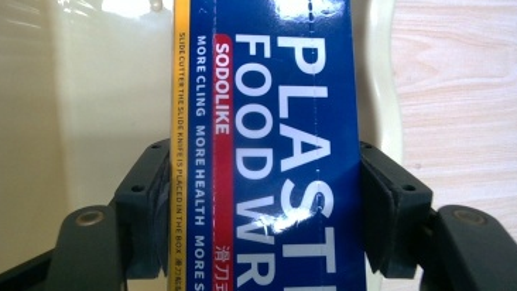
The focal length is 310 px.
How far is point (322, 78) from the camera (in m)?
0.085
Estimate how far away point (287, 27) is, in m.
0.087
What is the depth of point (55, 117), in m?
0.210
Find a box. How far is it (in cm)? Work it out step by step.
Location: (267, 254)
Edges: (173, 141), (358, 141)
Size in pixels = 358 - 173 = 185 px
Real size: about 5.1 cm
Distance from the camera = focal length * real size / size in pixels = 310 * 5.1 / 185 = 8.5 cm
